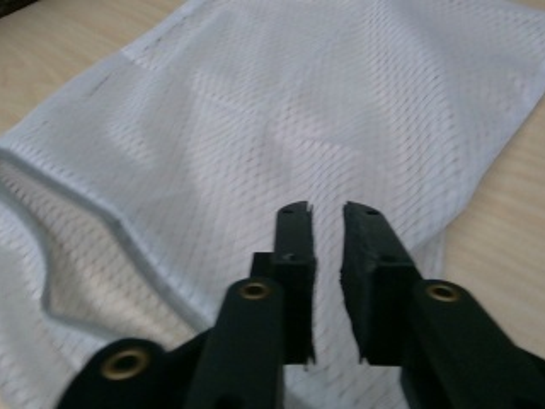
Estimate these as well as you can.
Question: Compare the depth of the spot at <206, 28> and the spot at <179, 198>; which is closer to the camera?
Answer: The spot at <179, 198>.

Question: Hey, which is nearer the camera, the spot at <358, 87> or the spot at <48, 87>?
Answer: The spot at <358, 87>.

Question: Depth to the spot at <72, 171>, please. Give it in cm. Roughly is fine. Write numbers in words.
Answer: Twenty-three centimetres.

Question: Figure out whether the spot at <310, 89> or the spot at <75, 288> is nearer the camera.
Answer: The spot at <75, 288>.

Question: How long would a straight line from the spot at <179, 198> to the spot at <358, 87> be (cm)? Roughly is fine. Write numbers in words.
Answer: Thirteen centimetres.

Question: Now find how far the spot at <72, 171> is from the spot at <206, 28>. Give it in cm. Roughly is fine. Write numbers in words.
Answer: Fifteen centimetres.

